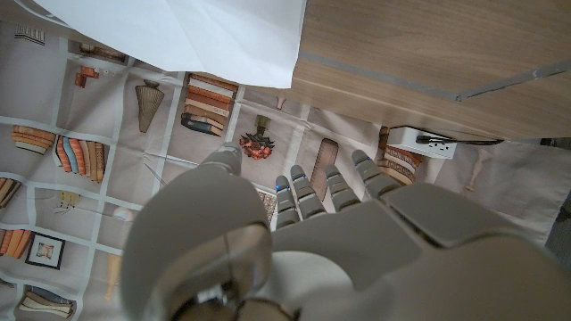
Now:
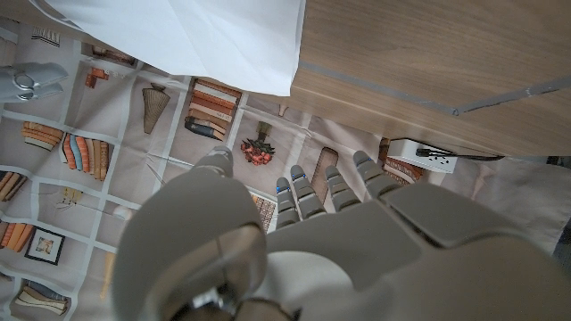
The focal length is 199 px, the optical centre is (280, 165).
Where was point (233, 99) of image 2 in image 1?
[229, 93]
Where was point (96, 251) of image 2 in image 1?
[98, 254]
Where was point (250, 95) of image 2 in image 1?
[247, 89]
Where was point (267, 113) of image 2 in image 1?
[264, 106]
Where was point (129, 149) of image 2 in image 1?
[126, 149]
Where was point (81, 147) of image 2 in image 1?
[75, 149]
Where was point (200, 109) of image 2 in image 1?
[196, 105]
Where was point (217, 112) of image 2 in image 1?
[214, 108]
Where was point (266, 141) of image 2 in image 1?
[265, 135]
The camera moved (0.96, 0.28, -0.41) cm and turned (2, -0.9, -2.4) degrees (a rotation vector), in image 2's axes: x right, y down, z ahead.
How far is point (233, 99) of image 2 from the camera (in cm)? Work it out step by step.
Same point in image 1: (229, 93)
Lens distortion: small
Without the rotation = (229, 93) rotated by (-2, 0.9, 2.4) degrees = (236, 99)
Shift in x = 236 - 233 = 3 px, too small to triangulate
Estimated depth ≈ 56.4 cm
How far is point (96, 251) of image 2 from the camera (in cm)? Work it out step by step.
Same point in image 1: (98, 254)
Lens distortion: small, but non-square pixels can throw off triangulation
Estimated depth ≈ 60.6 cm
